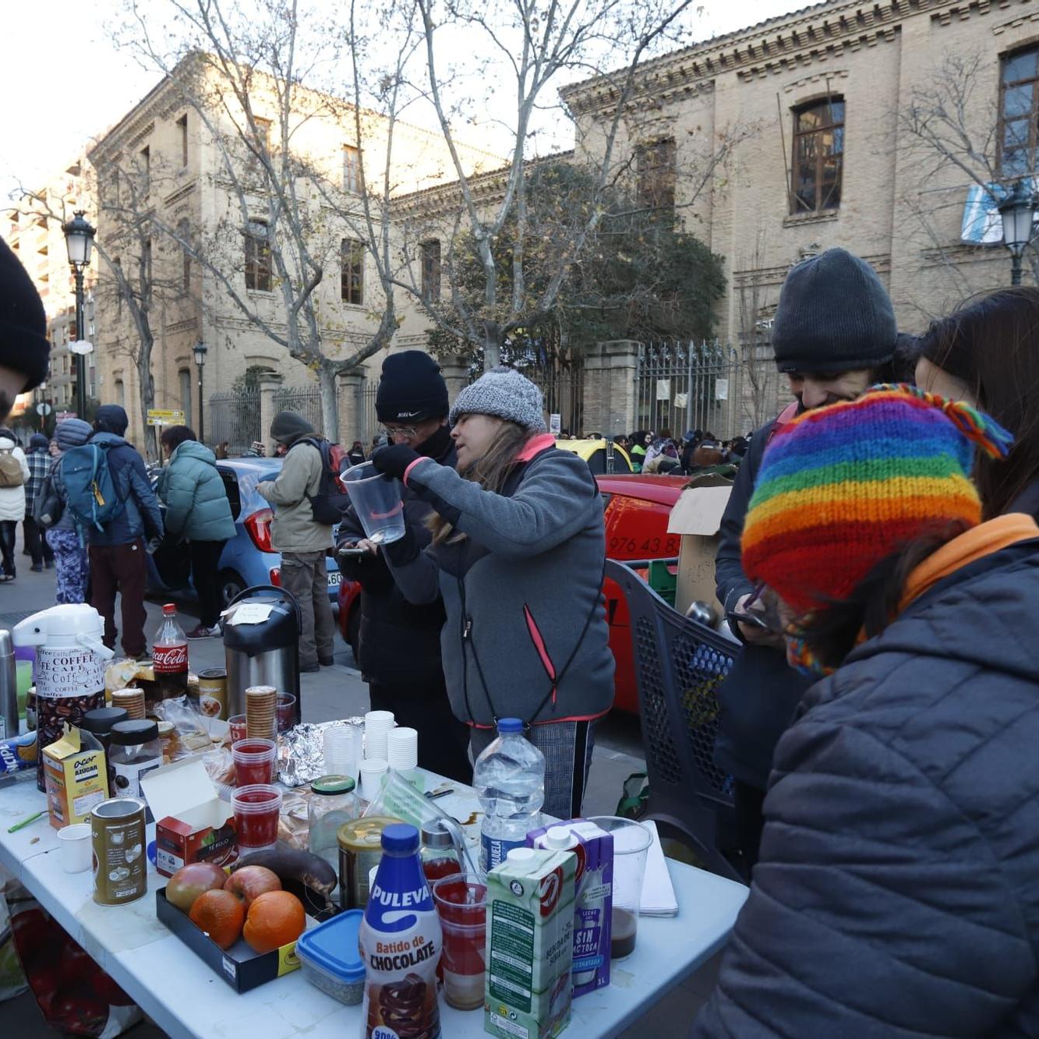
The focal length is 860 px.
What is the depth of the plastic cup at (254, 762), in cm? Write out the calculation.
Edge pixels: (254, 738), (254, 784)
Actual size ≈ 12.5 cm
Size in pixels = 784 − 738 = 46 px
Distance = focal length × actual size / size in pixels = 860 × 12.5 / 46 = 233.7 cm
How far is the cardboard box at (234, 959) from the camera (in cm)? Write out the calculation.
Edge pixels: (156, 909), (299, 968)
Actual size ≈ 29.6 cm
Size in pixels = √((299 − 156)² + (968 − 909)²) = 155 px
Distance = focal length × actual size / size in pixels = 860 × 29.6 / 155 = 164.2 cm
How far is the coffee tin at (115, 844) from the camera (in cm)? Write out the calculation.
Edge pixels: (118, 797), (119, 904)
Actual size ≈ 23.9 cm
Size in pixels = √((119 − 118)² + (904 − 797)²) = 107 px
Distance = focal length × actual size / size in pixels = 860 × 23.9 / 107 = 192.1 cm
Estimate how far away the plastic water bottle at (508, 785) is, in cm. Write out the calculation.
Edge pixels: (502, 718), (499, 864)
Actual size ≈ 37.2 cm
Size in pixels = √((502 − 499)² + (864 − 718)²) = 146 px
Distance = focal length × actual size / size in pixels = 860 × 37.2 / 146 = 219.1 cm
